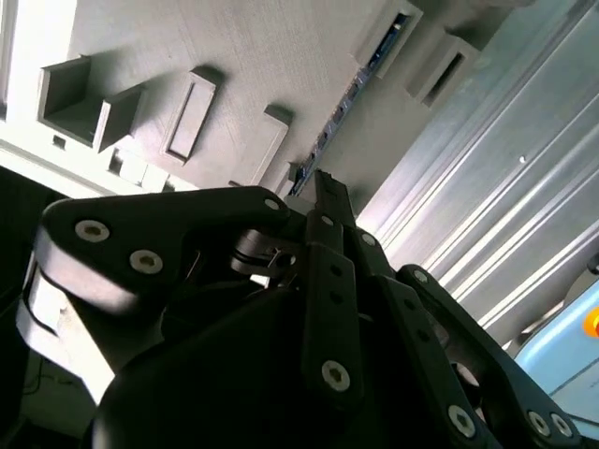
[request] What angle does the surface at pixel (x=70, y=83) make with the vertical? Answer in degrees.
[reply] 4 degrees
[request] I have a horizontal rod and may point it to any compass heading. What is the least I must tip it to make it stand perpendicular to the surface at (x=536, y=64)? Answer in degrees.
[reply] 90 degrees
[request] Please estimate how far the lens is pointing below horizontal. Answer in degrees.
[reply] 58 degrees
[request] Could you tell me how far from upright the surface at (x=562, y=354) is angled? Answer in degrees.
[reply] 88 degrees
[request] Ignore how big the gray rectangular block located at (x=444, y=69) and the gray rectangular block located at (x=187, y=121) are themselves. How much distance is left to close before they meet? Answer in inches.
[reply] 4 in
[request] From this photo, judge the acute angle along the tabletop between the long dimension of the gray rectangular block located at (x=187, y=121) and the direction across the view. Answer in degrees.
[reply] 62 degrees
